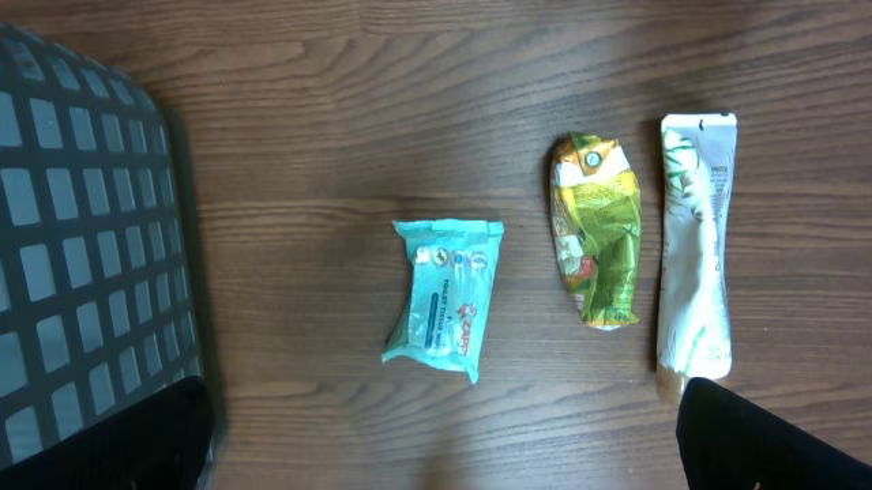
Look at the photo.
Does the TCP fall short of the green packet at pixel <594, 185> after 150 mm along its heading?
yep
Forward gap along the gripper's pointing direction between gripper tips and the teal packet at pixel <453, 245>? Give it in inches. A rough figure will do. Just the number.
9
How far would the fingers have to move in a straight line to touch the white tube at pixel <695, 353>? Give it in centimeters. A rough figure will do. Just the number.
29
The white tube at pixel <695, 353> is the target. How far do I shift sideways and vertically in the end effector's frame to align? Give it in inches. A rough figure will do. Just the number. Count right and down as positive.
7, 5
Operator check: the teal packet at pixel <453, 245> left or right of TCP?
right
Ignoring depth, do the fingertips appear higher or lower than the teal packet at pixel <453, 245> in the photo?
lower
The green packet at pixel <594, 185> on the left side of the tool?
nope
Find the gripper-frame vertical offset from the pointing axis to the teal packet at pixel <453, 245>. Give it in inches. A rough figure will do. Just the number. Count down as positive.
3
